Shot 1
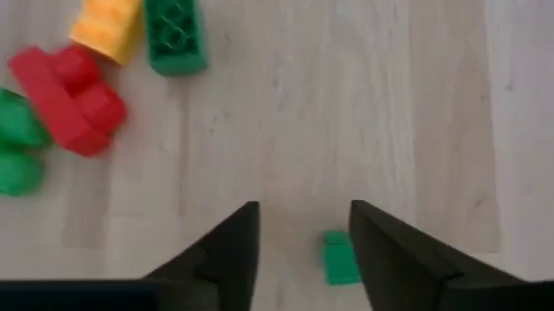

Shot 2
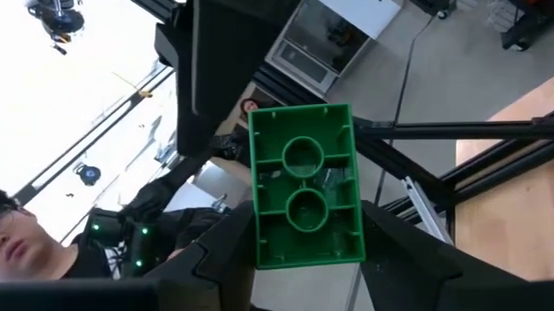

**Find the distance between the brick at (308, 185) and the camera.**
10 cm

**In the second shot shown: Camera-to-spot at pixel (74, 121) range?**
311 cm

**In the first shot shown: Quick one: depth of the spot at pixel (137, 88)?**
21 cm

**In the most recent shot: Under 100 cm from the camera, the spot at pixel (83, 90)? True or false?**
false

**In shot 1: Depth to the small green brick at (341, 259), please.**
16 cm

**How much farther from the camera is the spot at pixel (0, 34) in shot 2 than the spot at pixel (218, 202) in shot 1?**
192 cm

